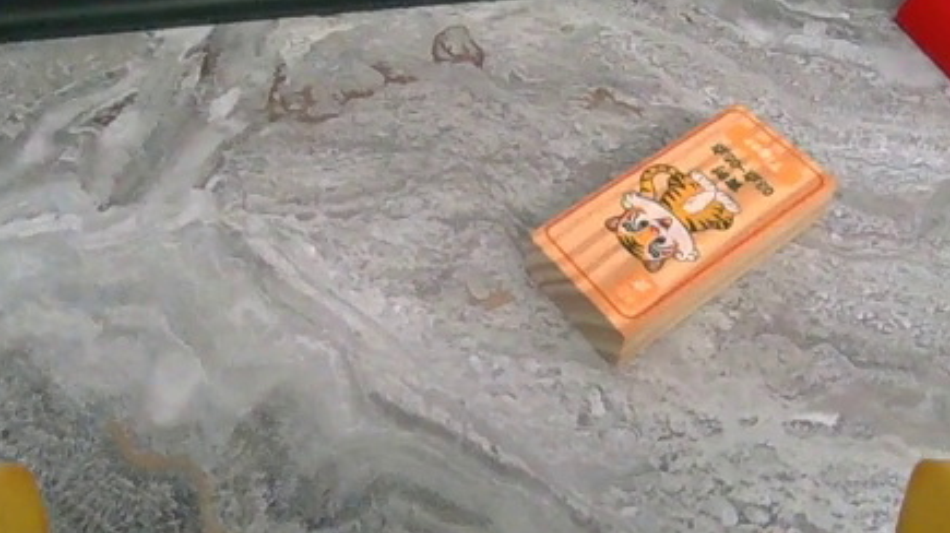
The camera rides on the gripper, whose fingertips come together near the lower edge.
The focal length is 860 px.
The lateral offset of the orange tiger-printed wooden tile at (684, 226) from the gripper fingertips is 4.4 cm right.
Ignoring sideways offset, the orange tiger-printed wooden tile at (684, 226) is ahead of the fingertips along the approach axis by 8.5 cm.
